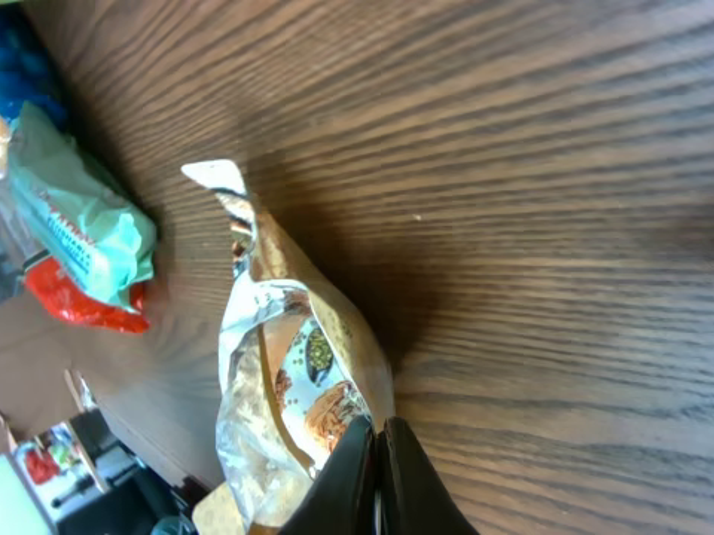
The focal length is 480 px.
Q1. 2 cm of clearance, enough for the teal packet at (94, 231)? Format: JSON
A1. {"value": false}

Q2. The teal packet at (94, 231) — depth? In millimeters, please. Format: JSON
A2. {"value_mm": 247}

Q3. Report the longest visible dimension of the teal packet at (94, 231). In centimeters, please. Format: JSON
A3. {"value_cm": 9.9}

